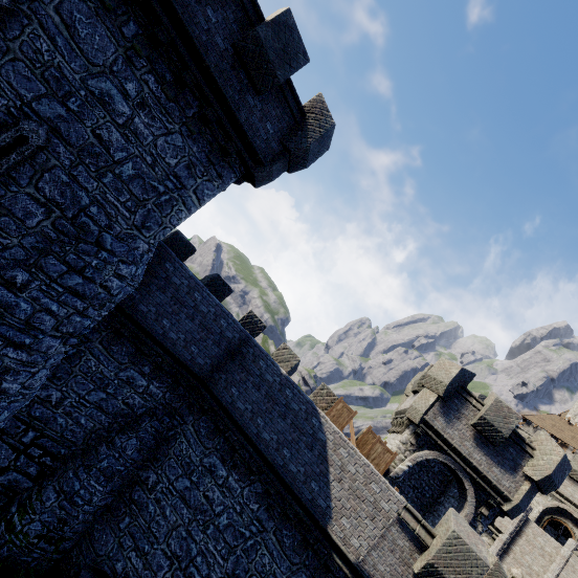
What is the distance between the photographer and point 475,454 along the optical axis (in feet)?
49.6

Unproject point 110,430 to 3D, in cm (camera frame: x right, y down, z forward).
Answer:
(-681, 544, 1331)

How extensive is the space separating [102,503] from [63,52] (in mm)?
13958

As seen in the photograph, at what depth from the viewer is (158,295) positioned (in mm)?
12600

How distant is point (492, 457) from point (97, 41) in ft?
67.2

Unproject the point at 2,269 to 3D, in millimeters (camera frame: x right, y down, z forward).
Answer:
(-7031, -484, 8644)

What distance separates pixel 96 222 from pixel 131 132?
2551 mm

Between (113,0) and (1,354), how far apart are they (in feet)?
28.7

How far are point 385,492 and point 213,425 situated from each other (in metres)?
6.92

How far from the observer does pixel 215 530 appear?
1229 centimetres

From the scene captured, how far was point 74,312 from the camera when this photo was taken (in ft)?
31.1

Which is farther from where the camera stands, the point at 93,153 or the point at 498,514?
the point at 498,514

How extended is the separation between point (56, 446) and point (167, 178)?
34.7 feet

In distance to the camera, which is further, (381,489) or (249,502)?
(249,502)

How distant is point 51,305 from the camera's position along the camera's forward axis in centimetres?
904

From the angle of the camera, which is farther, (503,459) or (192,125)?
(503,459)

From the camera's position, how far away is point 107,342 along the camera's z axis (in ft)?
41.6

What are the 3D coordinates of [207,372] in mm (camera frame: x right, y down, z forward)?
(-3254, 3375, 13842)

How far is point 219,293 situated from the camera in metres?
17.9

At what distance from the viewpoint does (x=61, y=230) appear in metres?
8.95

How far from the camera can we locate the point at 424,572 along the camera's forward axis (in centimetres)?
1023

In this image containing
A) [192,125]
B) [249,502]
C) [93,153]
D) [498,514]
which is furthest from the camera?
[498,514]

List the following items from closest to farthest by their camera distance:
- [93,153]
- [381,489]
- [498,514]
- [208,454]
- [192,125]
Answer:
1. [93,153]
2. [192,125]
3. [381,489]
4. [208,454]
5. [498,514]
